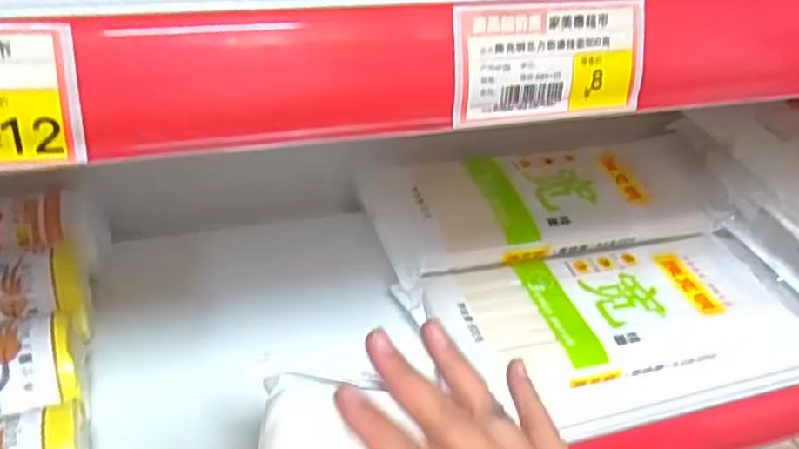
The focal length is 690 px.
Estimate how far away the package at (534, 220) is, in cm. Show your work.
Edge pixels: (376, 230), (700, 171)
Actual size ≈ 28.5 cm
Apparent size = √((700 - 376)² + (230 - 171)²) = 329 px
Depth = focal length · actual size / apparent size = 690 · 28.5 / 329 = 59.8 cm
